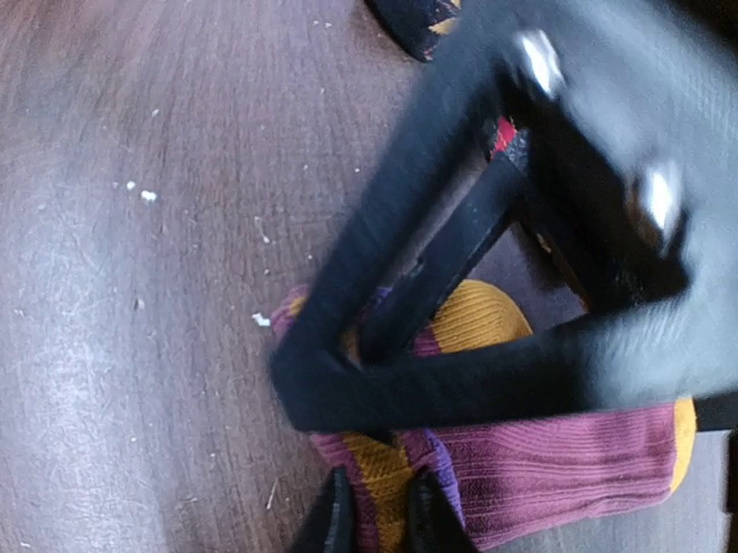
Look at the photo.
> How much distance separates the camera from the spot at 98,205? In millimeters, please.
94 mm.
> Assess if the spot at 634,476 is at a larger distance from the camera than the spot at 103,509.
Yes.
> how about the spot at 122,447, is it farther than 60 mm from the camera
Yes.
> Let me know the depth of the spot at 408,68. In millimeters, please.
159 mm.
> Please report the distance between the lens and the spot at 59,190. In millimeters, please.
90 mm.
> Give the depth of the spot at 400,89 relative to the camera. In millimeters, please.
152 mm.
